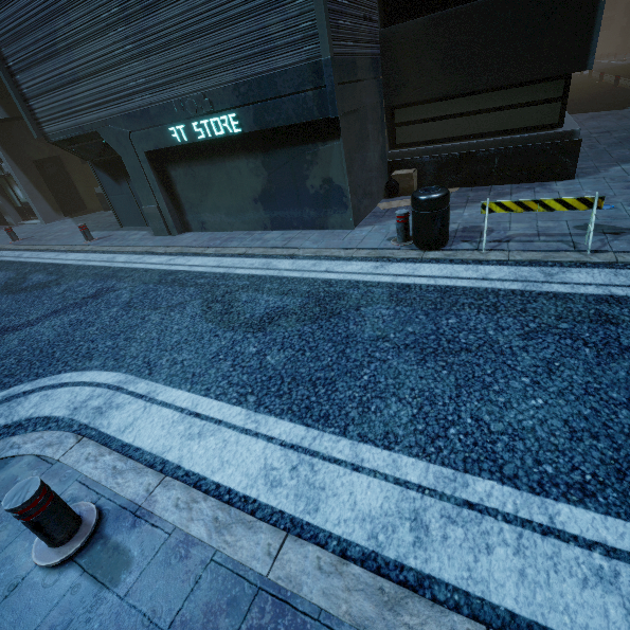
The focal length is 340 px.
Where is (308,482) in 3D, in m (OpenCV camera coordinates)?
(-0.05, 1.31, 2.70)

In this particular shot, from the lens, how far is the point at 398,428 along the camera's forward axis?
295cm

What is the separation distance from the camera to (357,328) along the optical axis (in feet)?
14.0

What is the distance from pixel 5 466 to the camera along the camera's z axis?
3.46 metres

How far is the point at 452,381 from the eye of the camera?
327cm

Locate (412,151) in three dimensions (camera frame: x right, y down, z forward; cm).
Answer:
(243, -407, 831)

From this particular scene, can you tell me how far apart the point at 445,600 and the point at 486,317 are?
9.41ft

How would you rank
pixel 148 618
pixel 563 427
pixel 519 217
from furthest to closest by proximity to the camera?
pixel 519 217 > pixel 563 427 > pixel 148 618

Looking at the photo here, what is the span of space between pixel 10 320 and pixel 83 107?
5.49m

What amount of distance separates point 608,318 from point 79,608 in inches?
204

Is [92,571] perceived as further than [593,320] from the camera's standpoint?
No

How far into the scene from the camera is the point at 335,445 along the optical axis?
9.63 feet

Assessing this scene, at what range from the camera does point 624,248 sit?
179 inches

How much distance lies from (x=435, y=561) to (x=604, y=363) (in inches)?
94.2

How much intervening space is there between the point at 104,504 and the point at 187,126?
23.7 ft

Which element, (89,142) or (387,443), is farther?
(89,142)

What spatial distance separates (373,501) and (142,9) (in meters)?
8.86

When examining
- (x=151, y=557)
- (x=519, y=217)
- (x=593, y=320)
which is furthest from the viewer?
(x=519, y=217)

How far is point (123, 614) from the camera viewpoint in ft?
7.25

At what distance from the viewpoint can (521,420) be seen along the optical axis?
2.79 m

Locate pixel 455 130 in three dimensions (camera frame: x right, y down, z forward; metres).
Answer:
(3.43, -4.49, 8.08)

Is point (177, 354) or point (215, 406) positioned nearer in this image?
point (215, 406)

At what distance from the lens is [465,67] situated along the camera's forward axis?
6.96m
